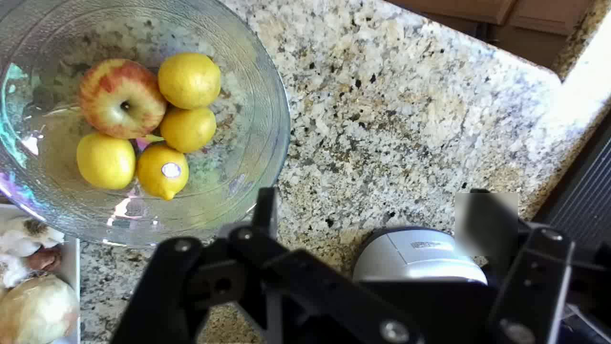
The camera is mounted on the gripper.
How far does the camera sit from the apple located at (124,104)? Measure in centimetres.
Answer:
around 35.9cm
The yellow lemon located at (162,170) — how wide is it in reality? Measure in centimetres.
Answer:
around 5.9cm
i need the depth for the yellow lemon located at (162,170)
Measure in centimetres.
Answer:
around 40.0cm
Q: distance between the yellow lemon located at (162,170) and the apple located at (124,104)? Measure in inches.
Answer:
around 3.2in
